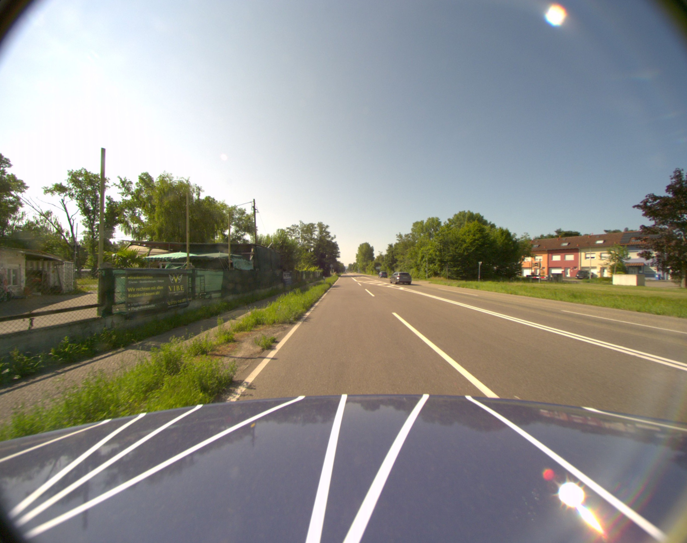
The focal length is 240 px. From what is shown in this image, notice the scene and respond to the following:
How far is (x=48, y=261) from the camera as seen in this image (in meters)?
18.8

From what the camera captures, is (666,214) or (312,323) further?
(666,214)

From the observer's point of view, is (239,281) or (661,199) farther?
(661,199)

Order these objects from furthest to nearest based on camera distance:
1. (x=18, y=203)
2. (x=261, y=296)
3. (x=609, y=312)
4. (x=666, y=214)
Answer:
(x=18, y=203), (x=666, y=214), (x=261, y=296), (x=609, y=312)

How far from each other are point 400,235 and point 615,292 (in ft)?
171

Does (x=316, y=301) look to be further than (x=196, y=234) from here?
No

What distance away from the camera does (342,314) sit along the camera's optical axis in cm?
929

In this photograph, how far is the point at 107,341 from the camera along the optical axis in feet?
18.7

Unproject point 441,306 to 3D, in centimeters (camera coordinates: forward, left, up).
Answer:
(1067, -428, -142)

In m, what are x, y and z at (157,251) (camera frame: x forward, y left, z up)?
(19.86, 15.43, 1.85)

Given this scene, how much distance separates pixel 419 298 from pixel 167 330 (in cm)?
1129

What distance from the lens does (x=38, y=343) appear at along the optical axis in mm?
4573

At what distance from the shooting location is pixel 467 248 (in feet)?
125

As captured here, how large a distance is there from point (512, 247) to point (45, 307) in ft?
164

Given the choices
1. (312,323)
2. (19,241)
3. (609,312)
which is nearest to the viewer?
(312,323)

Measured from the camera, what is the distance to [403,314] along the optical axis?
8.93 meters

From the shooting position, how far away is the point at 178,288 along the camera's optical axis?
8.42 meters

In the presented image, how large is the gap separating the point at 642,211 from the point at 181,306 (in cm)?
3542

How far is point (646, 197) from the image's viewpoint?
20.9m

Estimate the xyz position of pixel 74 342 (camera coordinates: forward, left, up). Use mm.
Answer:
(5167, 5801, -1469)

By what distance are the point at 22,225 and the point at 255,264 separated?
64.0 meters

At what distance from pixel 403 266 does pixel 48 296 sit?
60.3 metres

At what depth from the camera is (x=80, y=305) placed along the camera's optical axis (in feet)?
42.9
